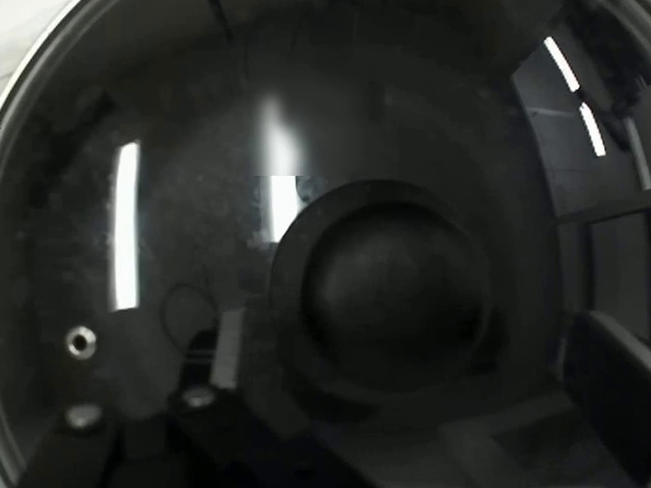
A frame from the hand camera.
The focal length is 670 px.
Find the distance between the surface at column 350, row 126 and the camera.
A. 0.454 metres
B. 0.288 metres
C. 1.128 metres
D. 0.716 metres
B
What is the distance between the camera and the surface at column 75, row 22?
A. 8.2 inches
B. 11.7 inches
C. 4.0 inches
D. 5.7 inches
A
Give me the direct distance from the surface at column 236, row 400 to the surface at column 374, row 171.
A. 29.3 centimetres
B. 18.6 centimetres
B
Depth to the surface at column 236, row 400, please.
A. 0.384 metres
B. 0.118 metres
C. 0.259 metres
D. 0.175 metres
B
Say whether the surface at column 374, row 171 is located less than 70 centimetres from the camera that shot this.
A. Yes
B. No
A
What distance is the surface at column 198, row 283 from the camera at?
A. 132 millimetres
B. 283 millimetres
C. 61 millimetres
B
